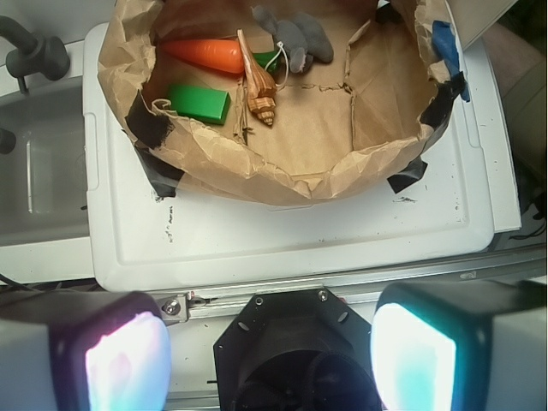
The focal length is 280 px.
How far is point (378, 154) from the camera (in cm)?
15.7
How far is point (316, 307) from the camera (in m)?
0.26
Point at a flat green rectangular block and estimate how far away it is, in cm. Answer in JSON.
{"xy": [199, 103], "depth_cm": 27.1}
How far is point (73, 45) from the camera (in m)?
0.31
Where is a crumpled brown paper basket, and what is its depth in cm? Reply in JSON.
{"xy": [257, 175], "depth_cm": 15.7}
